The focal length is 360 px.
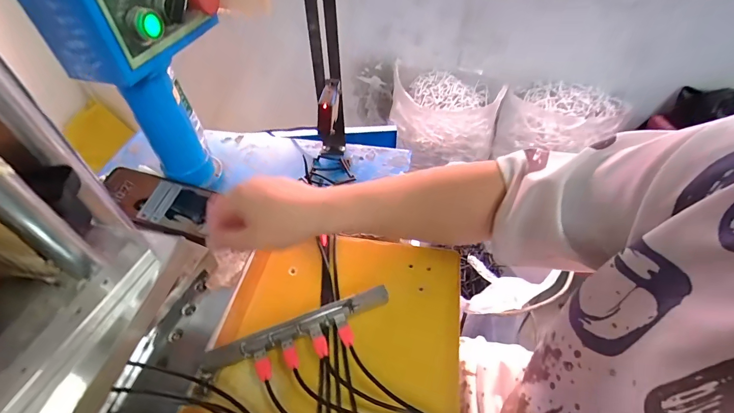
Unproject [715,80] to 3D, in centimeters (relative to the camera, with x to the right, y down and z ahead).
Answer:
(108.8, -39.5, 113.7)

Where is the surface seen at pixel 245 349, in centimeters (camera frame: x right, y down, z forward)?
(-12.2, 14.3, 36.4)

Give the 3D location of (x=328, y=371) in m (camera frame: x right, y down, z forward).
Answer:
(-0.038, 0.160, 0.353)

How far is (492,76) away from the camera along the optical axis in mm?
1180

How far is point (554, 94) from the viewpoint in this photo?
1.074 metres

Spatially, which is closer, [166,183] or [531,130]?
[166,183]

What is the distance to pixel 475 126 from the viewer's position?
3.436 feet

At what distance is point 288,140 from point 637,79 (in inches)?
45.59

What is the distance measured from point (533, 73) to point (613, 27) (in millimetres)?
233

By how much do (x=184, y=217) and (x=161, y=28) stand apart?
226 millimetres

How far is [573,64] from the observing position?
1.149 metres

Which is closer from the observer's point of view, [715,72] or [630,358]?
[630,358]

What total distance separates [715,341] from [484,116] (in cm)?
89.0

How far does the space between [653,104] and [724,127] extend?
1.214 metres

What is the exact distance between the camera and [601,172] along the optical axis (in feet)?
1.044

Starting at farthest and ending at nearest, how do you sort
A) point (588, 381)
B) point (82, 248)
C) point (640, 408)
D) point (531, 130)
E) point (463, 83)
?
point (463, 83), point (531, 130), point (588, 381), point (82, 248), point (640, 408)

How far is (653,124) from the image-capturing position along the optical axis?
3.751 ft

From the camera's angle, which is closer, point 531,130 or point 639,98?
point 531,130

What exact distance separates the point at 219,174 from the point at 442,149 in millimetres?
704

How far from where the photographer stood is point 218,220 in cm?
38.6

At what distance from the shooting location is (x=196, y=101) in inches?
39.82

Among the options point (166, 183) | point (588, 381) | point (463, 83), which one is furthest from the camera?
point (463, 83)

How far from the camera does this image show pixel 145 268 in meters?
0.311
